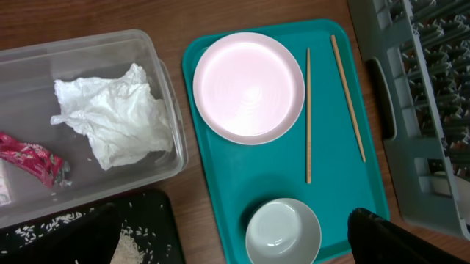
fingertip approach distance the red wrapper: 8.1 inches
sideways move to the light wooden chopstick at 333,37: 7.2 inches to the right
the plate at 248,83 horizontal side vs hand: right
alignment offset from the gripper's centerline to the white bowl at 283,241: 3.2 inches to the right / 10.6 inches down
